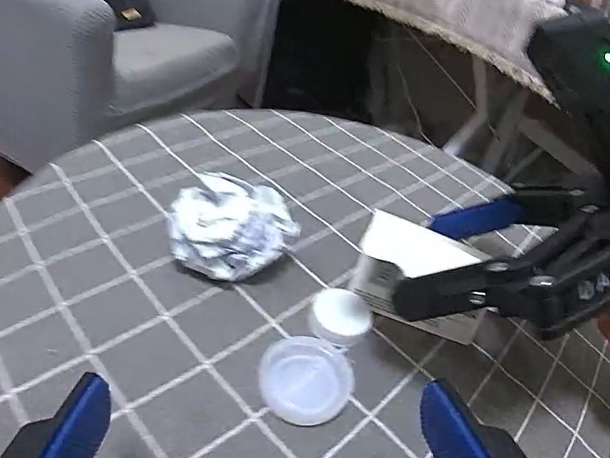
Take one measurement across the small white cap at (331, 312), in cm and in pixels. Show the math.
Physical span ≈ 3.1 cm
Opposite edges: (311, 302), (368, 331)
Span in pixels = √((368 - 311)² + (331 - 302)²) = 64 px
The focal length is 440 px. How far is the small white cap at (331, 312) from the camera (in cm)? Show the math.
Distance from the camera = focal length × physical span / span in pixels = 440 × 3.1 / 64 = 21.3 cm
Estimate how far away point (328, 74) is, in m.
1.59
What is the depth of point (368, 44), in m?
1.57
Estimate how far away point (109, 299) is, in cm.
20.2
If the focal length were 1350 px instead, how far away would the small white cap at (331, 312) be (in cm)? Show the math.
Distance from the camera = focal length × physical span / span in pixels = 1350 × 3.1 / 64 = 65.4 cm
